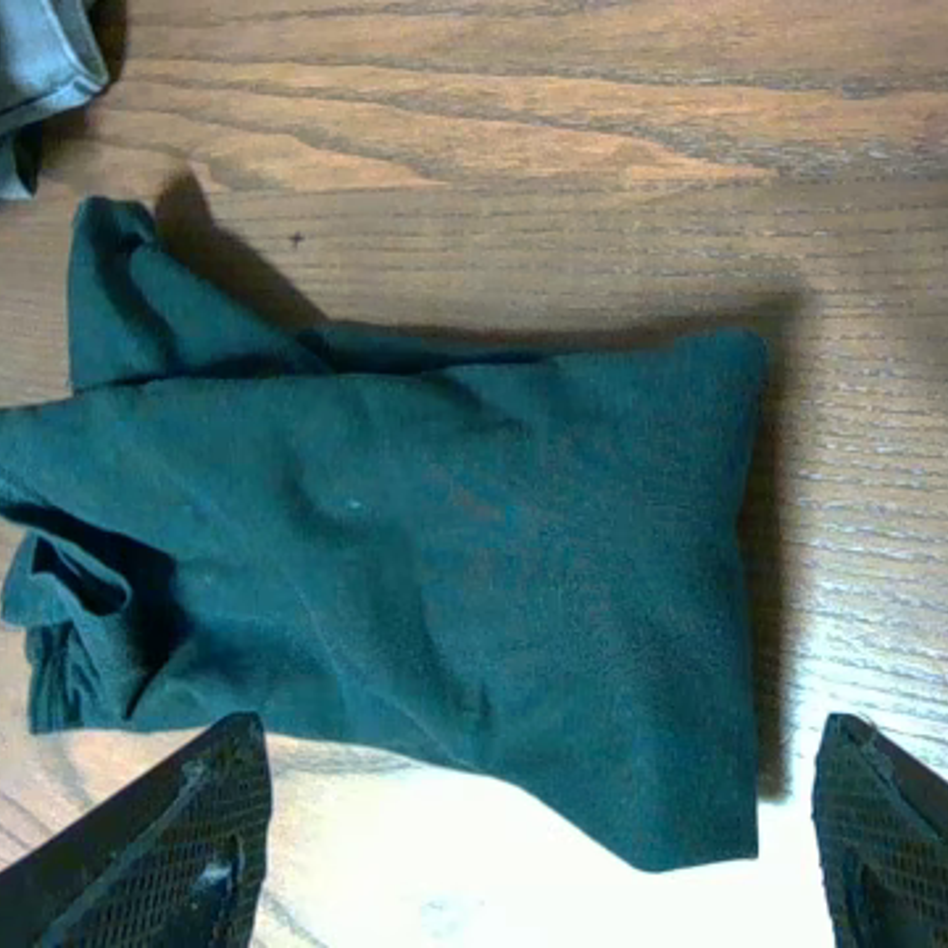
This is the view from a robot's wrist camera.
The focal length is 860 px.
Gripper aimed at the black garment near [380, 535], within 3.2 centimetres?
no
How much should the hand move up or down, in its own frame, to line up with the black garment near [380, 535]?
down 3.8 centimetres
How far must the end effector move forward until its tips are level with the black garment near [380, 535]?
12.6 centimetres
